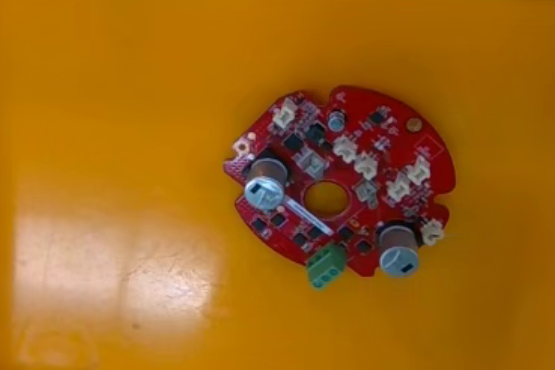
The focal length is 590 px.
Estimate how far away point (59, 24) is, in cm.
23.5
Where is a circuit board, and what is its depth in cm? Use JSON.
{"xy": [339, 178], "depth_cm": 24.5}
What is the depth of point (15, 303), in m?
0.29
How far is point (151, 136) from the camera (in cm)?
25.1
